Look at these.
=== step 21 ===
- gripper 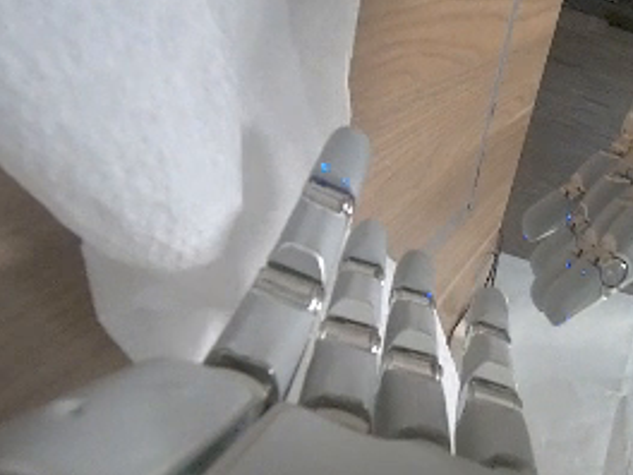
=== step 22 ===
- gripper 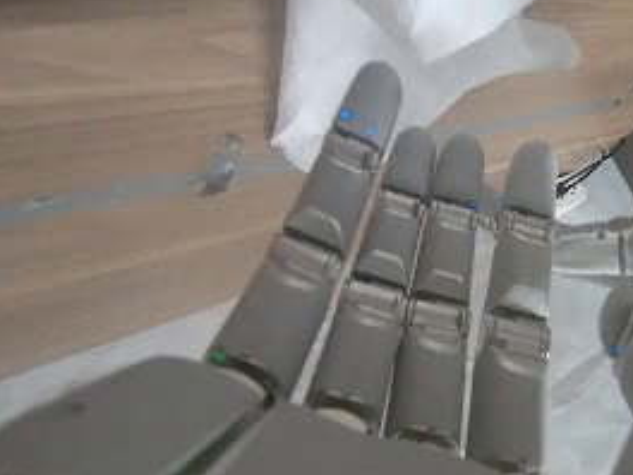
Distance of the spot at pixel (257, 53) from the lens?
roughly 23.8 centimetres
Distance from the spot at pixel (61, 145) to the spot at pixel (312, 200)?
roughly 15.6 centimetres
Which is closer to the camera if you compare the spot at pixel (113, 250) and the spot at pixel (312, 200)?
the spot at pixel (312, 200)
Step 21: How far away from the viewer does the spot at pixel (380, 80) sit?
roughly 30.8 centimetres
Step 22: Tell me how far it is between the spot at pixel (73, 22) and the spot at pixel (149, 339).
roughly 35.8 centimetres
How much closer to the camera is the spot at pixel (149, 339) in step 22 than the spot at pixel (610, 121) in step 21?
94.5 centimetres
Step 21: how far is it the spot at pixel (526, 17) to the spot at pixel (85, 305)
roughly 47.7 centimetres
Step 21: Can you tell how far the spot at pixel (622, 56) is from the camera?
roughly 140.5 centimetres
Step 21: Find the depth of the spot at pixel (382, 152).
roughly 34.0 centimetres
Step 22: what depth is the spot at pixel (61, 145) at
roughly 24.3 centimetres
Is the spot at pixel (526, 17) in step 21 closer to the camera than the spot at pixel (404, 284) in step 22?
nope
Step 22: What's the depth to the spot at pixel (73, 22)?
roughly 19.3 centimetres
